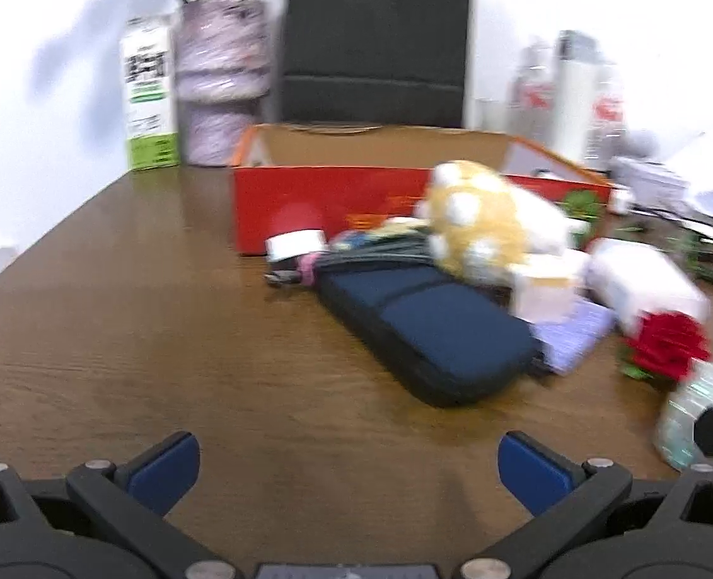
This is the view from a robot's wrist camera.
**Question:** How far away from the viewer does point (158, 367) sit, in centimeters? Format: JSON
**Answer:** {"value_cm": 23.7}

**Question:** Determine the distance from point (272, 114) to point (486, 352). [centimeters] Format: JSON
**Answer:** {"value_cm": 53.1}

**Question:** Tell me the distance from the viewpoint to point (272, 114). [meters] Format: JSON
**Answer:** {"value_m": 0.632}

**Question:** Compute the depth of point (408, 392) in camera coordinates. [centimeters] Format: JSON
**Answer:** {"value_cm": 23.0}

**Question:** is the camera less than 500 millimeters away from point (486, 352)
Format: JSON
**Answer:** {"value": true}

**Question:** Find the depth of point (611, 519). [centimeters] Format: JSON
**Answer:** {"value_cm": 7.6}

